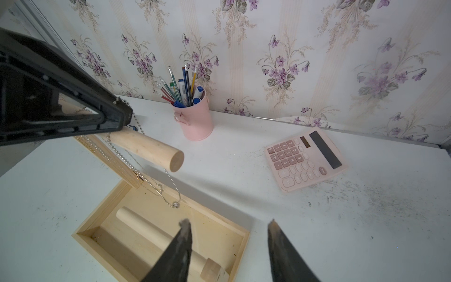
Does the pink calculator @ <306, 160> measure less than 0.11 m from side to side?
nope
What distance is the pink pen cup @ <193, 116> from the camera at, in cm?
Maybe 39.2 cm.
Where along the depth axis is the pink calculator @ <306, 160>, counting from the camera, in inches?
Depth: 14.3 in.
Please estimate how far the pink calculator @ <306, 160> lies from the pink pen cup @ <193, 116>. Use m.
Roughly 0.283 m.
